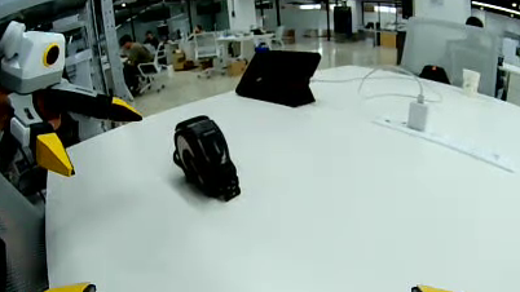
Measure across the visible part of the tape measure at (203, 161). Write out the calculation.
Actual size ≈ 10.1 cm
Endpoints: (189, 119), (216, 198)
Apparent size = sqrt((216 - 189)^2 + (198 - 119)^2) = 83 px
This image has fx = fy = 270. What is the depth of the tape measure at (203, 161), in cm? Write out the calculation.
Depth = focal length * actual size / apparent size = 270 * 10.1 / 83 = 32.9 cm
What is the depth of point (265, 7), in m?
5.142
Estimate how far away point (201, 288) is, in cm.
20.7
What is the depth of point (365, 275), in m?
0.203
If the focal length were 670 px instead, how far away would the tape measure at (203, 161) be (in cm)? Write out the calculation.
Depth = focal length * actual size / apparent size = 670 * 10.1 / 83 = 81.5 cm
